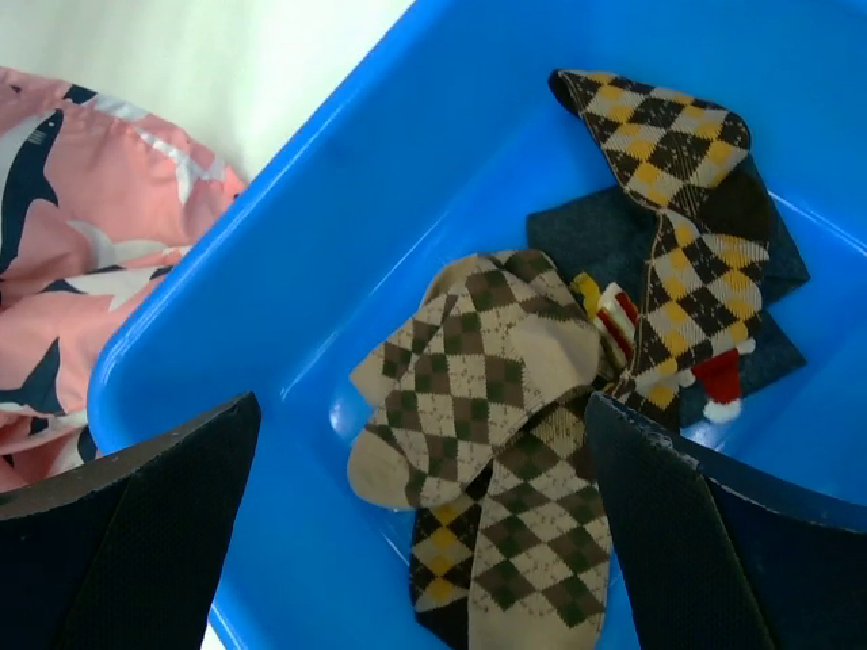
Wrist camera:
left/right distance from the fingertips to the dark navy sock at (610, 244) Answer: right: 11.2 centimeters
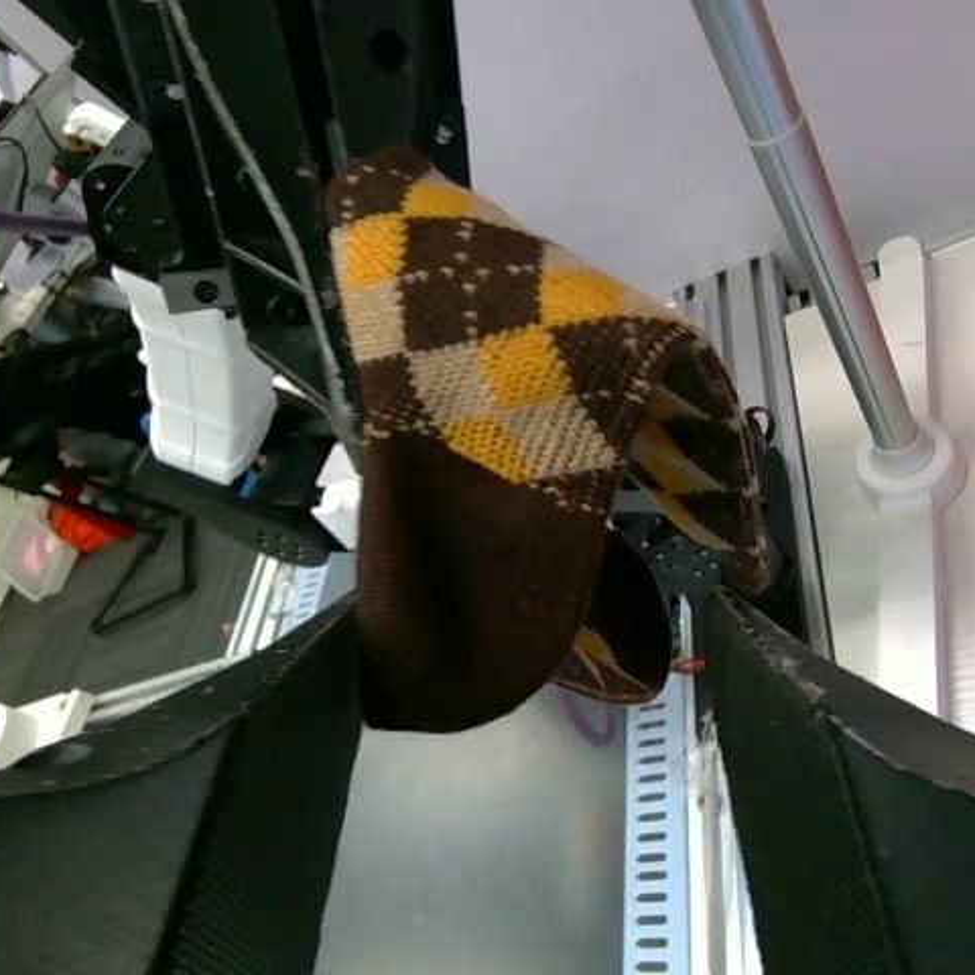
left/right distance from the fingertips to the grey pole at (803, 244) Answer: right: 11.0 centimeters
